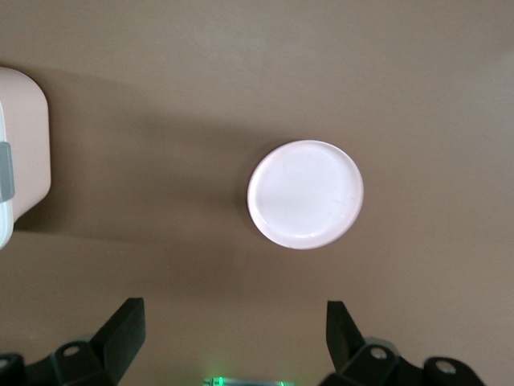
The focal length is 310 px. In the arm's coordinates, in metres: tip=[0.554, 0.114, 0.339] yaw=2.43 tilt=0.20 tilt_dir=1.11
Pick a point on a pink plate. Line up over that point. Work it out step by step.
Pink plate: pixel (306, 194)
Spot straight below the gripper: (238, 164)
Error right in the picture ~ 0.110 m
Error up in the picture ~ -0.052 m
Picture right, in the arm's axes = (cos(yaw), sin(yaw)) = (cos(2.43), sin(2.43)) = (-0.757, 0.653)
Picture up, in the arm's axes = (-sin(yaw), cos(yaw)) = (-0.653, -0.757)
Move = error right * picture right + error up * picture up = 0.110 * (-0.757, 0.653) + (-0.052) * (-0.653, -0.757) = (-0.049, 0.111) m
Goal = tip + move = (0.554, 0.114) + (-0.049, 0.111) = (0.505, 0.225) m
Distance to move = sqrt((-0.049)**2 + 0.111**2) = 0.121 m
Lined up already (within 0.02 m)? 0.121 >= 0.02, so no
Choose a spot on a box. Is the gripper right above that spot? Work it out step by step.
Box: pixel (21, 153)
Spot straight below the gripper: (238, 164)
Error right in the picture ~ -0.266 m
Error up in the picture ~ 0.041 m
Picture right, in the arm's axes = (cos(yaw), sin(yaw)) = (cos(2.43), sin(2.43)) = (-0.757, 0.653)
Picture up, in the arm's axes = (-sin(yaw), cos(yaw)) = (-0.653, -0.757)
Move = error right * picture right + error up * picture up = -0.266 * (-0.757, 0.653) + 0.041 * (-0.653, -0.757) = (0.175, -0.205) m
Goal = tip + move = (0.554, 0.114) + (0.175, -0.205) = (0.729, -0.091) m
Distance to move = sqrt(0.175**2 + (-0.205)**2) = 0.270 m
Lined up (within 0.02 m)? 0.270 >= 0.02, so no
